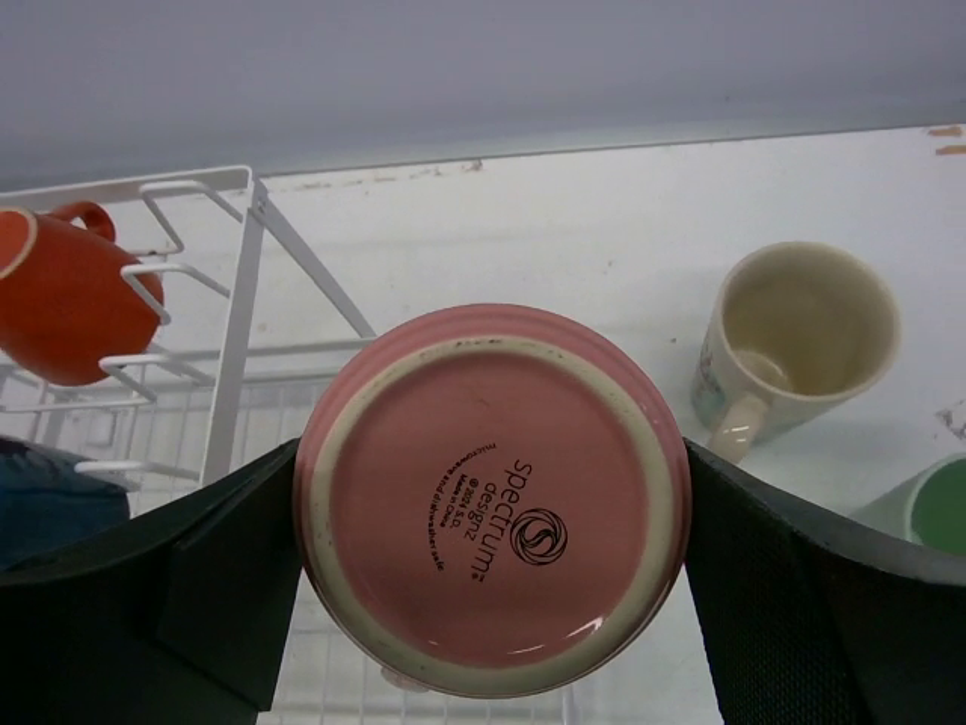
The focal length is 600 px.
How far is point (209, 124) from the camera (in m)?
0.555
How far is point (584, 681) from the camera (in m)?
0.390
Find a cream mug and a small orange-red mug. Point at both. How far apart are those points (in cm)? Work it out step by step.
Cream mug: at (803, 331), depth ≈ 37.4 cm
Small orange-red mug: at (71, 313), depth ≈ 22.5 cm
Offset in the image plane ≈ 35.8 cm
Depth offset = 37.4 - 22.5 = 14.9 cm
Distance = sqrt(offset in the image plane^2 + depth offset^2) = sqrt(35.8^2 + 14.9^2) = 38.8 cm
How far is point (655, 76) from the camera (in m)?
0.492
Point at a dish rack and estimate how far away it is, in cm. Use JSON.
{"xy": [178, 414], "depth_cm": 49.8}
